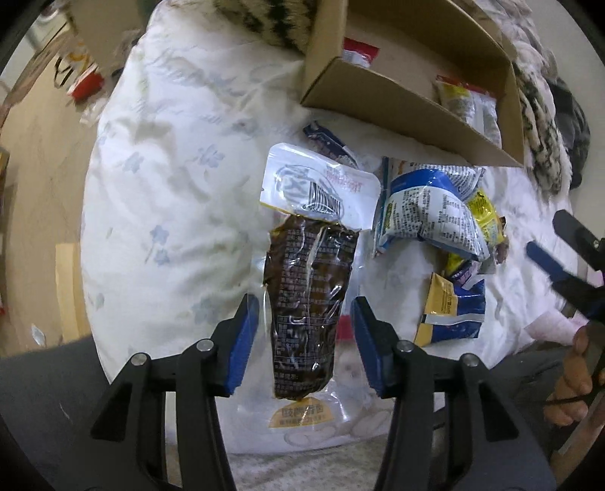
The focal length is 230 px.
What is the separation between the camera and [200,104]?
0.170m

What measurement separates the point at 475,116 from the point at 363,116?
165 mm

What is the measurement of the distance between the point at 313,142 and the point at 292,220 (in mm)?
124

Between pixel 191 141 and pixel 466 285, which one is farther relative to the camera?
pixel 466 285

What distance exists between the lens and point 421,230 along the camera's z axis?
0.156 meters

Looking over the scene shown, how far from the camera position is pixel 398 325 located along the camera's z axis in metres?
0.196

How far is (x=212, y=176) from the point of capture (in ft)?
0.558

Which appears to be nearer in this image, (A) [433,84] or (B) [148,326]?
(B) [148,326]

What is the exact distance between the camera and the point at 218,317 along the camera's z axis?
0.160m

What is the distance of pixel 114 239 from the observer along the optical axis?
14.4 cm

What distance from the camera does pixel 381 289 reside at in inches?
7.78

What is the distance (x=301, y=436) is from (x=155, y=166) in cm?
27.2

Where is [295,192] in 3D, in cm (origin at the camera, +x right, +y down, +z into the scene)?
(-0.4, -2.3, 10.6)

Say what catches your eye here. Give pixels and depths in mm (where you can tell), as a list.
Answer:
- red-and-white packet [358, 53]: 189 mm
- open cardboard box [397, 102]: 153 mm
- white floral pillow [170, 189]: 161 mm
- dark blue packet [329, 140]: 188 mm
- striped fuzzy blanket [537, 124]

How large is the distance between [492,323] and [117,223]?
0.444m

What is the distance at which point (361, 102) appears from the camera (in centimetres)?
17.2

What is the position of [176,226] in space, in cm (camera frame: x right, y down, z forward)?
(-9.9, -1.2, 16.0)

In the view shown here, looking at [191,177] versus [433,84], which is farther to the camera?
[433,84]
